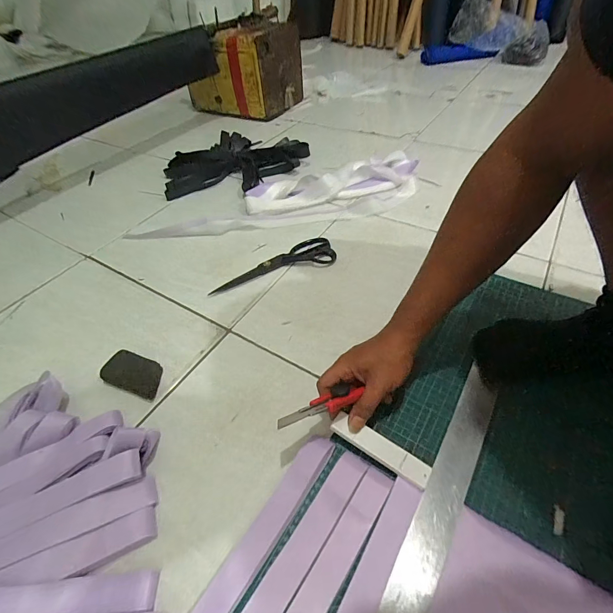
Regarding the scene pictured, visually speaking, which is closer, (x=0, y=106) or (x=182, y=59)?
(x=0, y=106)

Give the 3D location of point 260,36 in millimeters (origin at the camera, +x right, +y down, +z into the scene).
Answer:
(-139, -813, 1016)

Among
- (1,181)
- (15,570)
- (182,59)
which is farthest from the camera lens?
(182,59)

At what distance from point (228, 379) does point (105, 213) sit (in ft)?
1.876

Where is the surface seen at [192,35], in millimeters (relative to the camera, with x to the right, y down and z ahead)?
(-329, -780, 972)

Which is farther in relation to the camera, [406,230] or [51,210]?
[51,210]

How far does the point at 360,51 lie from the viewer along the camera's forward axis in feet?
6.056

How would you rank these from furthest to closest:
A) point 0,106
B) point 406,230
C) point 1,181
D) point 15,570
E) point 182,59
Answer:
point 182,59
point 1,181
point 0,106
point 406,230
point 15,570

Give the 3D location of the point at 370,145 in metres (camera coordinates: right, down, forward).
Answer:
(0.183, -0.460, 0.967)

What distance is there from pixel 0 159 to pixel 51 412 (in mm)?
788

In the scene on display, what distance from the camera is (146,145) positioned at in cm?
108.2

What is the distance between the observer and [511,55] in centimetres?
141.0

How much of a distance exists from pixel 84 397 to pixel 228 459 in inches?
9.24

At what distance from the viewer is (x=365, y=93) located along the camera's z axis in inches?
51.10

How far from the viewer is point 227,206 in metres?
0.784

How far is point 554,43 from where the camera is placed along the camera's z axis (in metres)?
1.452

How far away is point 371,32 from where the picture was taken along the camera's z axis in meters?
2.226

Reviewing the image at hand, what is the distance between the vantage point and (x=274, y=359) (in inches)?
19.64

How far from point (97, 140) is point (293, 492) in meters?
1.151

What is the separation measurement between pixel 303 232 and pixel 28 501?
1.872 ft

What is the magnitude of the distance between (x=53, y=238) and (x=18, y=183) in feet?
0.992

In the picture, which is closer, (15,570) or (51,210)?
(15,570)

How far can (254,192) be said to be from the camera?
754 mm
